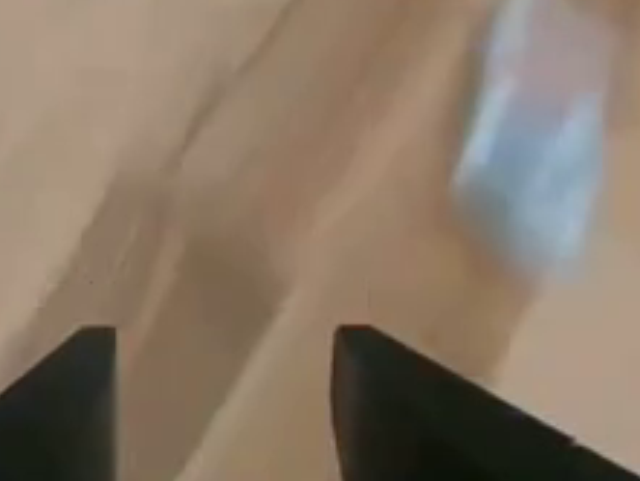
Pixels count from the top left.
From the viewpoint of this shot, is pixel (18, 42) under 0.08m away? nope
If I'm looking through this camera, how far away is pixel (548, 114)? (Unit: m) roughly 0.224m
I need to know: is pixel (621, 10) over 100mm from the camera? yep
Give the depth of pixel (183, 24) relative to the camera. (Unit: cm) roughly 18.7cm
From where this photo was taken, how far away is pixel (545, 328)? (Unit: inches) roughly 8.1in
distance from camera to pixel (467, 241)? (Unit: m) roughly 0.202m
